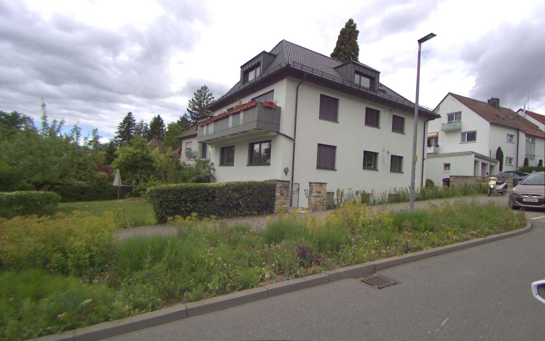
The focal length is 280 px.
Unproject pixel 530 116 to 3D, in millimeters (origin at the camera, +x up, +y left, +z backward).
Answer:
(9268, -43767, -47882)

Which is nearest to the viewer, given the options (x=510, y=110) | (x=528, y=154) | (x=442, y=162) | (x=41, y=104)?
(x=41, y=104)

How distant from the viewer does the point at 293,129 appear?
15.1 meters

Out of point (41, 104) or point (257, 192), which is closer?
point (257, 192)

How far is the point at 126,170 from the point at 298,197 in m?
14.5

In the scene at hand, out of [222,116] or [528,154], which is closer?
[222,116]

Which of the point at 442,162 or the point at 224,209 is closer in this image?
the point at 224,209

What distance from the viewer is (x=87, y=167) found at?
12.3m

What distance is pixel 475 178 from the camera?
18.1m

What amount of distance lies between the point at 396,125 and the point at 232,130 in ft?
39.3

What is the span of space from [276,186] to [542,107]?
65.4 meters

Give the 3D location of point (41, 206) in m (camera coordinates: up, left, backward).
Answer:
(-0.87, 6.24, -7.48)

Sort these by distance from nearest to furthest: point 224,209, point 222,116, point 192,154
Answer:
point 224,209 < point 222,116 < point 192,154

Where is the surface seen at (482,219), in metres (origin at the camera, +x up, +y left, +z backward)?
(-1.15, -5.29, -7.10)

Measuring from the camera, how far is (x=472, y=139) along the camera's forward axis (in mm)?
34531

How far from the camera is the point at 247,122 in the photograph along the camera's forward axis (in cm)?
1503

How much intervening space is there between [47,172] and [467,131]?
148ft

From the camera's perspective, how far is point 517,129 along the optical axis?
1389 inches

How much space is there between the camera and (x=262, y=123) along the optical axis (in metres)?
14.5

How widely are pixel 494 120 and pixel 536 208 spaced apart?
28470 millimetres

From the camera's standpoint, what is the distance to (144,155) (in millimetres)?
22295

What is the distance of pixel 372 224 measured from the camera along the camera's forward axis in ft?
20.3

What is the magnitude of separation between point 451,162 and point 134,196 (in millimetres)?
26520
